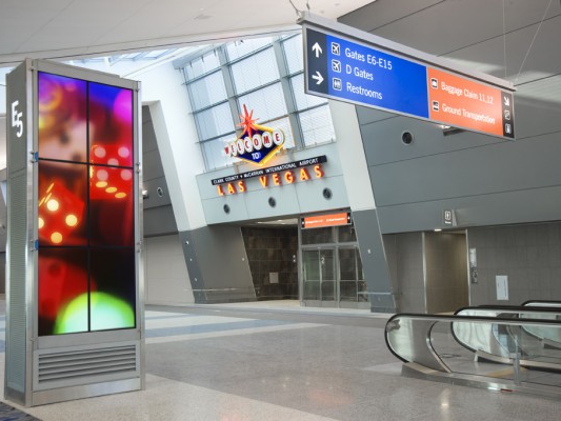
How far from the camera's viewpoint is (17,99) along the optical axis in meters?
7.08

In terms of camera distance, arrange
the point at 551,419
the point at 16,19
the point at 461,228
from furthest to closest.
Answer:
the point at 461,228
the point at 16,19
the point at 551,419

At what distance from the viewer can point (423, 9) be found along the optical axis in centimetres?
1542

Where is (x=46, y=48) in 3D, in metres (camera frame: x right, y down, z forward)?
(-4.80, -3.32, 12.64)

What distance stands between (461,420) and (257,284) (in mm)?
22635

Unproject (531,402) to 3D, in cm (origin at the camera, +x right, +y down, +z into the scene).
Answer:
(261, 200, 642)

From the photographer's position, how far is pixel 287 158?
22047mm

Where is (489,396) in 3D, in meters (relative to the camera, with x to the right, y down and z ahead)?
(2.30, 2.04, 6.75)

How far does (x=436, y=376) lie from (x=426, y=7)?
10582mm

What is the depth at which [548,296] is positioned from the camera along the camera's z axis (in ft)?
51.9

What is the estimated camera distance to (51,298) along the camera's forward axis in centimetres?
683

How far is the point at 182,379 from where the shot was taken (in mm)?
7999

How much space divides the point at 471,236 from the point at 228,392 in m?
12.2

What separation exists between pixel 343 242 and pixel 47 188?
16.2m

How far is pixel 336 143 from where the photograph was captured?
63.8ft

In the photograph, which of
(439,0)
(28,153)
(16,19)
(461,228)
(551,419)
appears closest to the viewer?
(551,419)

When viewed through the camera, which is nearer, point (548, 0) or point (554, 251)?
point (548, 0)

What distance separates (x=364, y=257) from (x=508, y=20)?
8.36 meters

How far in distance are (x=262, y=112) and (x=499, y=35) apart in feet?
34.6

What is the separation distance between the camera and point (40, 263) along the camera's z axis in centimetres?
679

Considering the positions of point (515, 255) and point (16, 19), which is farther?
point (515, 255)

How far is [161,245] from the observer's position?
30.1 metres

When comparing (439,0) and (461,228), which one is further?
(461,228)
